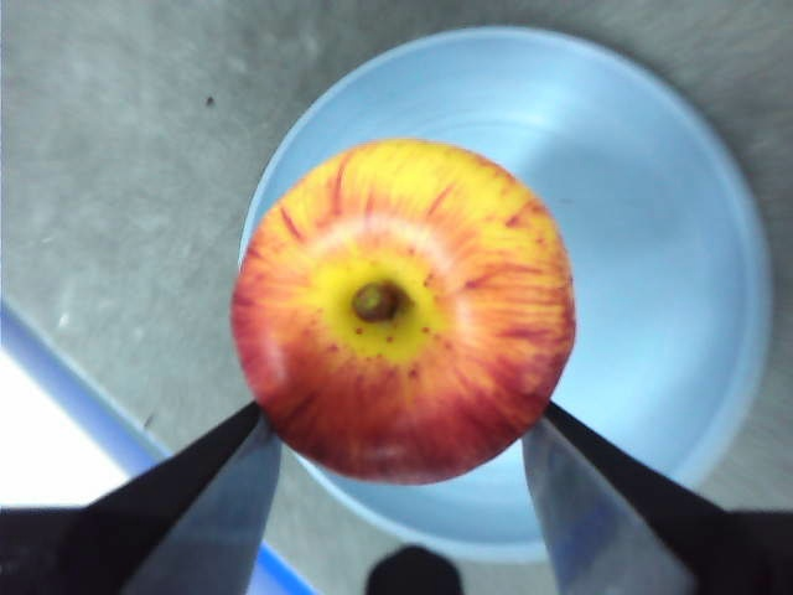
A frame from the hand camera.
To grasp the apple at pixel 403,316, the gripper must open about 2.5 inches.
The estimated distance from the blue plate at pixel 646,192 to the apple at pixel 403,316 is 5.8 inches.
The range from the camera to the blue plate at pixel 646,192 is 8.3 inches.
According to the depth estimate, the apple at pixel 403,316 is 3.9 inches from the camera.
